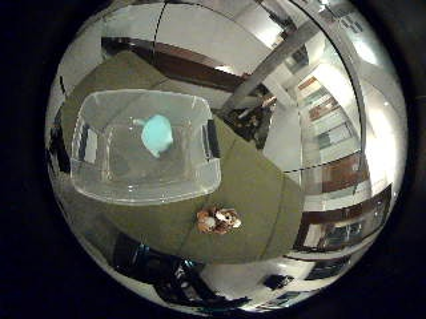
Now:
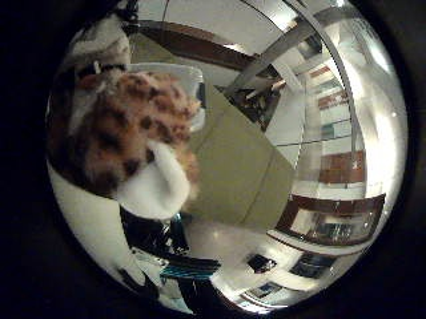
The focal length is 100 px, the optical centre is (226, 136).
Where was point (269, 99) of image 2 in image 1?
[261, 116]
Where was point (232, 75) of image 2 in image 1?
[224, 96]
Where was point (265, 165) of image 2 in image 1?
[279, 196]
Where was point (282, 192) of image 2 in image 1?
[297, 218]
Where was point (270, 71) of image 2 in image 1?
[261, 89]
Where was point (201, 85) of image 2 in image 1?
[211, 123]
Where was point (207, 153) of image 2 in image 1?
[218, 201]
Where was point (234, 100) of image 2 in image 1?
[228, 121]
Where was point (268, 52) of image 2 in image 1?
[258, 71]
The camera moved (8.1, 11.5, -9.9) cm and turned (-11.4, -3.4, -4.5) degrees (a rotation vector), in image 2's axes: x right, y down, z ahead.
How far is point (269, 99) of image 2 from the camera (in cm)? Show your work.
Match in image 1: (261, 116)
Lens distortion: too large to triangulate
Estimated depth ≈ 538.5 cm
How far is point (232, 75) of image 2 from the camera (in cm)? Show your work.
Match in image 1: (224, 96)
Lens distortion: too large to triangulate
Estimated depth ≈ 434.8 cm
